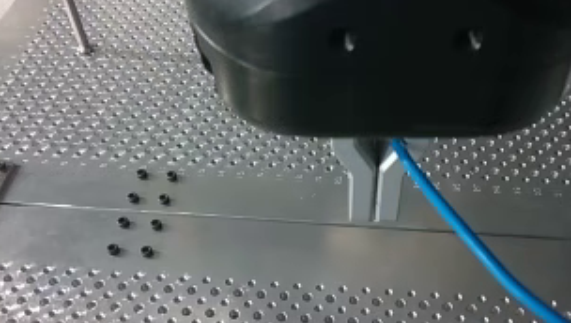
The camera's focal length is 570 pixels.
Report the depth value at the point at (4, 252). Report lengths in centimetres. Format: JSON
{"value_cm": 53.4}
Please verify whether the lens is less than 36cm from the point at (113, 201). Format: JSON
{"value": false}
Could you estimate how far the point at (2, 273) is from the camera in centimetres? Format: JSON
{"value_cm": 52.0}
